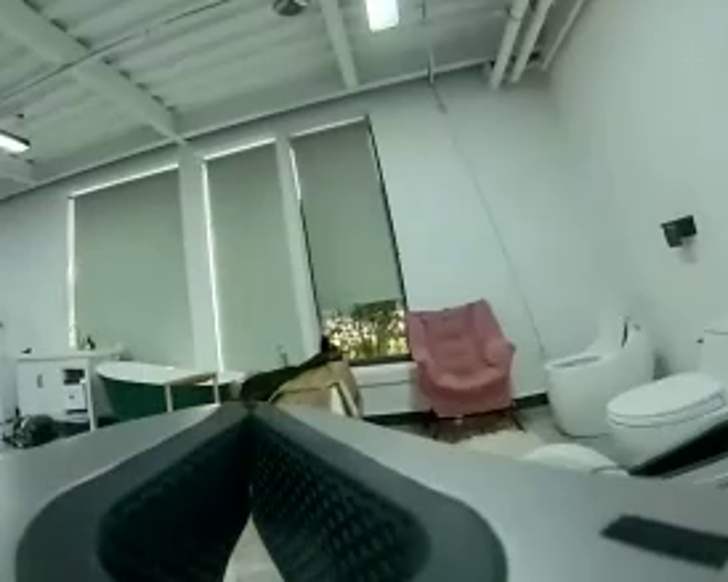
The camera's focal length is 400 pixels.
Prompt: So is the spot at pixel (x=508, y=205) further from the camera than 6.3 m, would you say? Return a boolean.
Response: false

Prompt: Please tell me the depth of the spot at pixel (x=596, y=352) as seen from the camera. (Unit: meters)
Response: 2.59

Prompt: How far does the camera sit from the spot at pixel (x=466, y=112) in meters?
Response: 3.23

